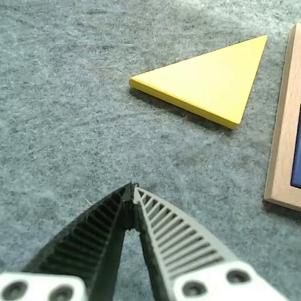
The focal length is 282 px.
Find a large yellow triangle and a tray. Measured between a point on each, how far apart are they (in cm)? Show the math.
Large yellow triangle: at (212, 78), depth ≈ 16.7 cm
Tray: at (281, 125), depth ≈ 16.5 cm
Difference in the image plane ≈ 4.8 cm
Depth difference = 16.7 − 16.5 = 0.2 cm
Straight-line distance = √(difference in the image plane² + depth difference²) = √(4.8² + 0.2²) = 4.8 cm
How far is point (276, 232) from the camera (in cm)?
15.5
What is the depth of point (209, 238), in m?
0.09
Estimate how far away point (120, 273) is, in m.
0.14
